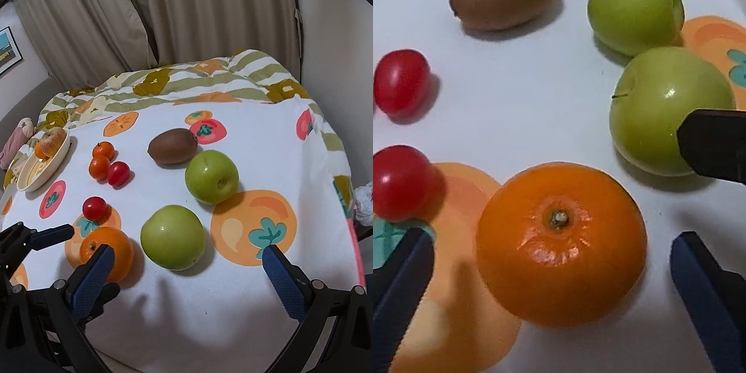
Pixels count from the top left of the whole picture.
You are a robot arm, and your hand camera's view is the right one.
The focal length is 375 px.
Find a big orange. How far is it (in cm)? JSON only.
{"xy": [561, 243], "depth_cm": 10.5}
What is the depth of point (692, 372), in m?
0.117
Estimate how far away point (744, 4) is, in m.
0.232
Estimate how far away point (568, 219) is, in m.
0.109
